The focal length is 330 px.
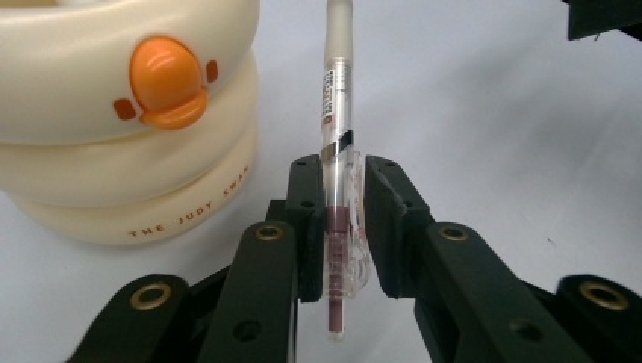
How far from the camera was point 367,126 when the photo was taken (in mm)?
195

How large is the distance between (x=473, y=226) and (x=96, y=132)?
16.5 cm

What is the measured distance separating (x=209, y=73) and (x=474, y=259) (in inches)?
2.89

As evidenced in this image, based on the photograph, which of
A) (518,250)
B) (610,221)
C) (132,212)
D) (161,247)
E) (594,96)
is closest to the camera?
(132,212)

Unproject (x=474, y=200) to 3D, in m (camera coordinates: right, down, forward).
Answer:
(0.085, 0.011, 0.178)

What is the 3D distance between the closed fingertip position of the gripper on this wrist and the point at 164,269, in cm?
8.2

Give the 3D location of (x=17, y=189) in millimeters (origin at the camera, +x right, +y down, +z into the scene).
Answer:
(-88, 3, 95)

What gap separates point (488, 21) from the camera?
281 mm

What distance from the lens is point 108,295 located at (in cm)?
12.5

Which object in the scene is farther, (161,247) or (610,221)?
(610,221)

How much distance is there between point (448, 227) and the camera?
7.4 cm

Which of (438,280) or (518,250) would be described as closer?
(438,280)

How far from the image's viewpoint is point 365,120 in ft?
0.65

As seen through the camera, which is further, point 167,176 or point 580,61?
point 580,61

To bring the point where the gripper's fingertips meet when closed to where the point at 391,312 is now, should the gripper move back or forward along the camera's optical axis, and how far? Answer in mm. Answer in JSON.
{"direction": "forward", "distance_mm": 27}

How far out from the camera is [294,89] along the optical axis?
0.659ft

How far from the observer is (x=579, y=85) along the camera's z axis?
25.2cm

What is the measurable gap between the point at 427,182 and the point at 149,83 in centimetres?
14.7

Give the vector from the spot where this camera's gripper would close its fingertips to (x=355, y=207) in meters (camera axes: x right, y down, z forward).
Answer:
(-0.001, 0.001, -0.021)

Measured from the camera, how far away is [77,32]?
0.06m

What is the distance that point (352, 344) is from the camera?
0.426 feet

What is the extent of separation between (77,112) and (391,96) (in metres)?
0.18

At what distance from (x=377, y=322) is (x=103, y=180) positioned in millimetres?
113

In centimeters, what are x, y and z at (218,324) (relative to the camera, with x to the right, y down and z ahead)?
(-1.5, 2.2, 4.9)

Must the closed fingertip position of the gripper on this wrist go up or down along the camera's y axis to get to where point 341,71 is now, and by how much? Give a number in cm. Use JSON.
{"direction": "up", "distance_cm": 4.2}

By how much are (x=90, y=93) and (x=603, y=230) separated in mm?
240

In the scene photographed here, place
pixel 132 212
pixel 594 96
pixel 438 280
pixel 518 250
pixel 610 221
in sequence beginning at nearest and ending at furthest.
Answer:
pixel 438 280
pixel 132 212
pixel 518 250
pixel 610 221
pixel 594 96
